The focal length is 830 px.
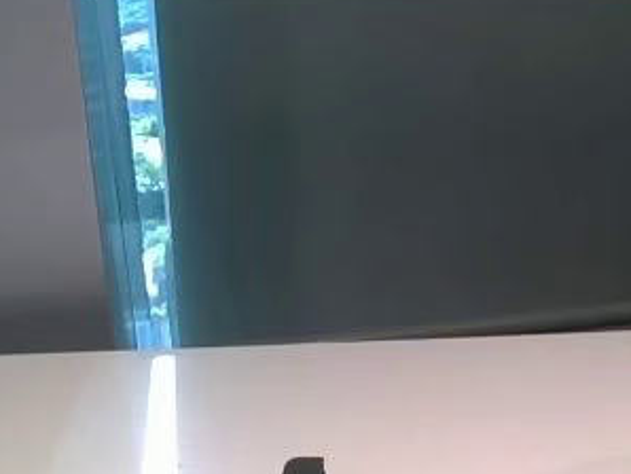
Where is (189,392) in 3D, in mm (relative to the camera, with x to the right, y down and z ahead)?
(-68, 86, 472)

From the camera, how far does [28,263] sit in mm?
562

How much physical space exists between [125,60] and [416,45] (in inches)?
12.34

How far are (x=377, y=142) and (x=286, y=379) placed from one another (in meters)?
0.53

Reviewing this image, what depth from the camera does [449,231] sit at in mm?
1017

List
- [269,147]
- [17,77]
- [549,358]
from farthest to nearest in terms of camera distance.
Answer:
[269,147] → [17,77] → [549,358]

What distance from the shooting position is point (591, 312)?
0.85 meters

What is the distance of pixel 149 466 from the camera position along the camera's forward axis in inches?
15.98

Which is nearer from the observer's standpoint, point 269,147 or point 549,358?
point 549,358

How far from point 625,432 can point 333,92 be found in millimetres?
615

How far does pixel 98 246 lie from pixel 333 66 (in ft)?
1.48

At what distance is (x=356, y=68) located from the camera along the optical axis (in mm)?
939

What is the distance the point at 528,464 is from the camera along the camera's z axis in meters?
0.39

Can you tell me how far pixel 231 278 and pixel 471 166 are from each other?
316 mm

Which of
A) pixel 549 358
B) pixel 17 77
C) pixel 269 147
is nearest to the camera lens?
pixel 549 358

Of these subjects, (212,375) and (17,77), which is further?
(17,77)

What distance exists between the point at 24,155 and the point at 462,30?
1.824ft

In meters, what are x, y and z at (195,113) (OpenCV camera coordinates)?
(-0.126, -0.135, 0.942)

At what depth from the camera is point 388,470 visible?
1.283 feet

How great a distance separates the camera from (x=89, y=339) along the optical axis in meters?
0.58

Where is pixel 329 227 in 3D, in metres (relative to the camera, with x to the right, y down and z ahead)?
(0.019, -0.011, 1.000)

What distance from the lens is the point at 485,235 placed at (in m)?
1.02

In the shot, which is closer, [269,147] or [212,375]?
[212,375]
